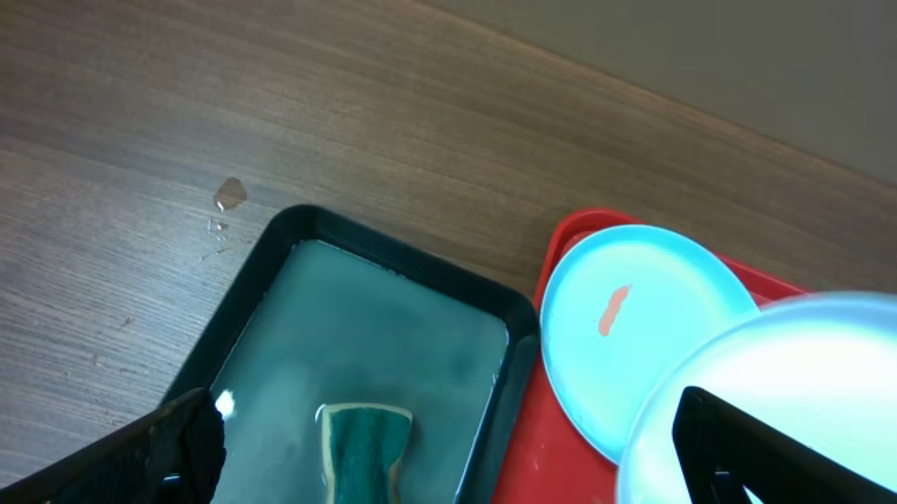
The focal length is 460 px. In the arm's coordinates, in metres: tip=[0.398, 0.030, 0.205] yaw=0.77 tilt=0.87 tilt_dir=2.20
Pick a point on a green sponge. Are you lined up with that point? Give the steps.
Green sponge: at (366, 427)
Where the gripper would land, going straight down: (390, 432)
Gap right in the image: about -0.014 m
Gap up in the image: about 0.001 m
Image right, in the arm's axes = (cos(yaw), sin(yaw)) = (cos(0.77), sin(0.77)) = (0.718, 0.696)
Image up, in the arm's axes = (-sin(yaw), cos(yaw)) = (-0.696, 0.718)
Move = gap right * image right + gap up * image up = -0.014 * (0.718, 0.696) + 0.001 * (-0.696, 0.718) = (-0.011, -0.009) m
New position = tip + move = (0.398, 0.030) + (-0.011, -0.009) = (0.387, 0.021) m
Length of the move = sqrt((-0.011)^2 + (-0.009)^2) = 0.014 m
Lined up (within 0.02 m)? 0.014 < 0.02, so yes
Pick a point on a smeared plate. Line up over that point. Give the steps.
Smeared plate: at (646, 296)
Where the gripper would land, going straight down: (390, 432)
Gap right in the image: about 0.196 m
Gap up in the image: about 0.103 m
Image right, in the arm's axes = (cos(yaw), sin(yaw)) = (cos(0.77), sin(0.77)) = (0.718, 0.696)
Image up, in the arm's axes = (-sin(yaw), cos(yaw)) = (-0.696, 0.718)
Move = gap right * image right + gap up * image up = 0.196 * (0.718, 0.696) + 0.103 * (-0.696, 0.718) = (0.069, 0.210) m
New position = tip + move = (0.398, 0.030) + (0.069, 0.210) = (0.467, 0.240) m
Length of the move = sqrt(0.069^2 + 0.210^2) = 0.221 m
Already lined up (within 0.02 m)? 0.221 >= 0.02, so no
